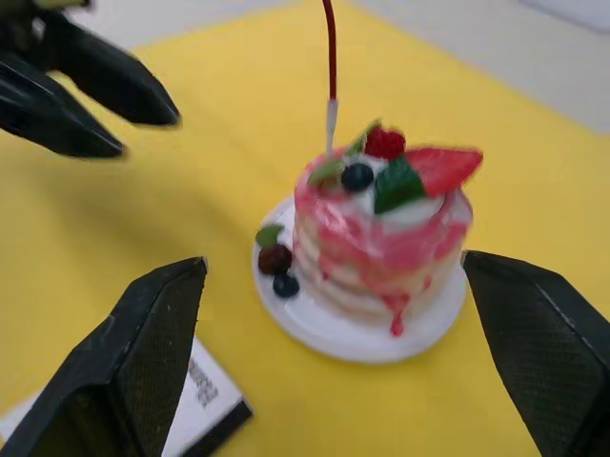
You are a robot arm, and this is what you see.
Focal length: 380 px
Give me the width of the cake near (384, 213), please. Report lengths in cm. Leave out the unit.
7.9

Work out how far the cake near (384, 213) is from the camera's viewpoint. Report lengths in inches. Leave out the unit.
6.3

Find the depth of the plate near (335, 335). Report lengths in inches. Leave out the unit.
7.4

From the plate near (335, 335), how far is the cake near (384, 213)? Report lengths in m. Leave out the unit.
0.069

